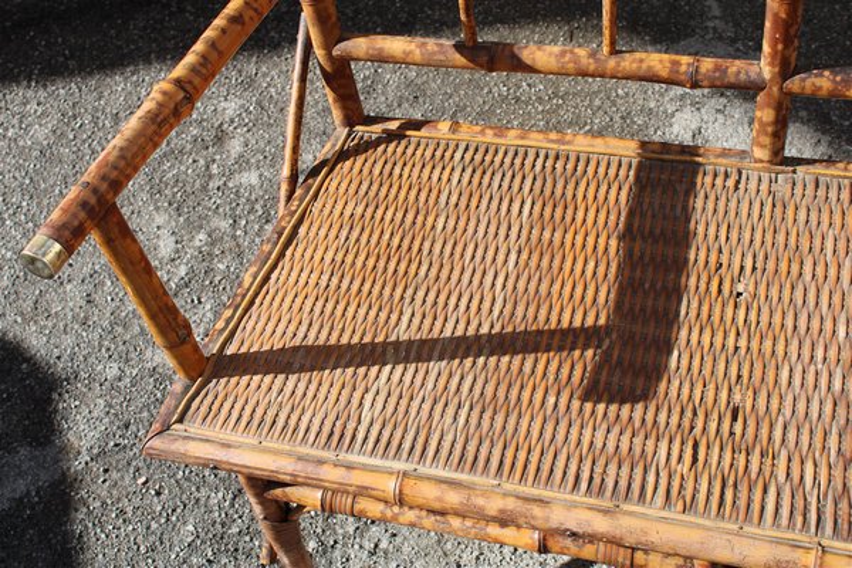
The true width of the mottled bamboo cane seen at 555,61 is 3 centimetres.
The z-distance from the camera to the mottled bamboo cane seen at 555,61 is 161 centimetres.
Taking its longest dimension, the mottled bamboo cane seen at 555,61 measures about 45 centimetres.
